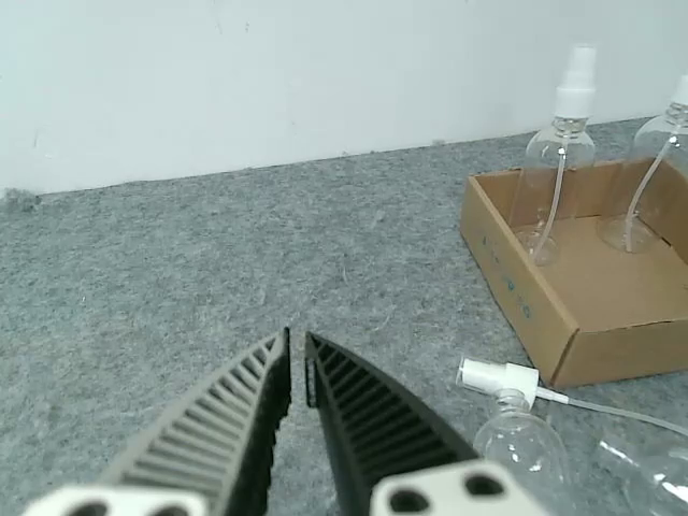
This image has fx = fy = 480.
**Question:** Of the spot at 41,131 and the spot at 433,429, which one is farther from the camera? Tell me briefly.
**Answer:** the spot at 41,131

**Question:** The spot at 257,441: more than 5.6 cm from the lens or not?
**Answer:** Yes.

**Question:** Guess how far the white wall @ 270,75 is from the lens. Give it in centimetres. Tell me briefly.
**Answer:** Estimated at 55.6 cm.

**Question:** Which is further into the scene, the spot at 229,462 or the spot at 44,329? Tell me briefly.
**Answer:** The spot at 44,329 sits farther back.

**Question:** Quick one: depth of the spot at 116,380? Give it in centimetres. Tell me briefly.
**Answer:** The depth is 36.4 cm.

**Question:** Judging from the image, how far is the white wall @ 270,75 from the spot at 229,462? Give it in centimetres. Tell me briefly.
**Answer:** Around 53.6 cm.

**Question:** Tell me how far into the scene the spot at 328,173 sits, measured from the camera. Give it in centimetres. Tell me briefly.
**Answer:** Close to 56.9 cm.

